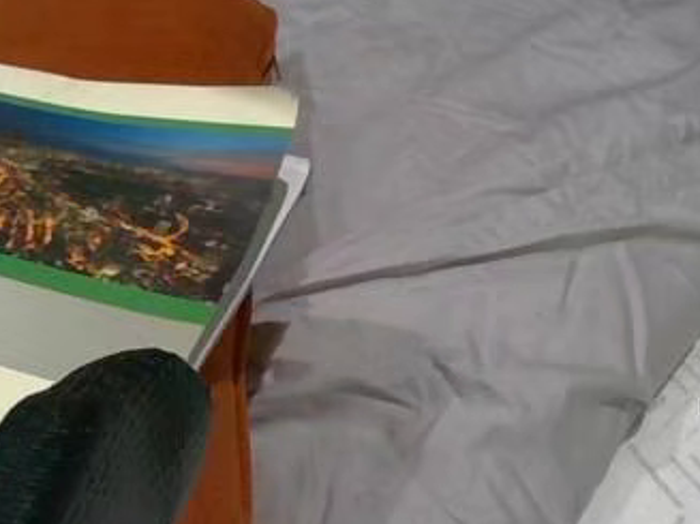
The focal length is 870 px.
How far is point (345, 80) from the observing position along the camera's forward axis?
23.72 inches

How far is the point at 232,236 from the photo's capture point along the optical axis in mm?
297

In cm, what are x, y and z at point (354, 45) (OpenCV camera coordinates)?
(0.5, -15.4, 63.3)

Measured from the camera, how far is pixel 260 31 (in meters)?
0.559

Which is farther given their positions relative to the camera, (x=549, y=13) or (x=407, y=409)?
(x=549, y=13)

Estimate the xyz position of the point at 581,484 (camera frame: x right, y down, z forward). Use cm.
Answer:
(9.9, 9.5, 35.8)

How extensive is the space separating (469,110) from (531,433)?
0.912 ft

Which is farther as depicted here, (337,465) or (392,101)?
(392,101)

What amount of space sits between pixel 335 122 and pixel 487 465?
28.9cm

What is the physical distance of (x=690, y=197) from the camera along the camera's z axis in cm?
47.7

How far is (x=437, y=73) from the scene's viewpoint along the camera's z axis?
1.989ft

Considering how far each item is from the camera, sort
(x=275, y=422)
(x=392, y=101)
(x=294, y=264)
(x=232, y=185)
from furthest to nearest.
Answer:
(x=392, y=101) → (x=294, y=264) → (x=275, y=422) → (x=232, y=185)

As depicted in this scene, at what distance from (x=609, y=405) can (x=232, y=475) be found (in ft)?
0.586

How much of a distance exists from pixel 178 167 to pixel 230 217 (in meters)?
0.032

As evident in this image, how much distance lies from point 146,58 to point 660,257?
28.4 centimetres

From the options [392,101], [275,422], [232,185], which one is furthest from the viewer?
[392,101]

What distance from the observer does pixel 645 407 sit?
404 millimetres

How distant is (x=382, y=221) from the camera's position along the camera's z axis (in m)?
0.471

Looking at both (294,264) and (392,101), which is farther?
(392,101)

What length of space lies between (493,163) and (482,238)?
0.296 ft

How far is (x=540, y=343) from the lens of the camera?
0.391 meters

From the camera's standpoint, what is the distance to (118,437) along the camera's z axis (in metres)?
0.078

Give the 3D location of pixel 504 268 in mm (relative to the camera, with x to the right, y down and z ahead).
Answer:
(78, 4, 433)
